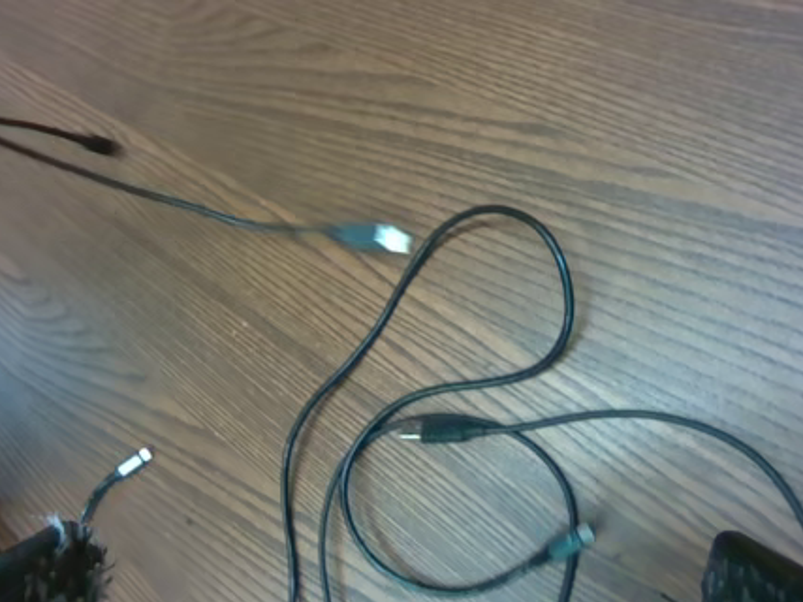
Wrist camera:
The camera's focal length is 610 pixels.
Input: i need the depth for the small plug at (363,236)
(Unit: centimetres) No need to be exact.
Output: 40 cm
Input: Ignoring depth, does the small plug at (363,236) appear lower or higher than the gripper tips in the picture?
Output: higher
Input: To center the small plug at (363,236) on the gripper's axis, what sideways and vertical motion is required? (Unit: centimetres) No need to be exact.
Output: 3 cm left, 4 cm down
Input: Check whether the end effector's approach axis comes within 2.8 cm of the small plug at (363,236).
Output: no
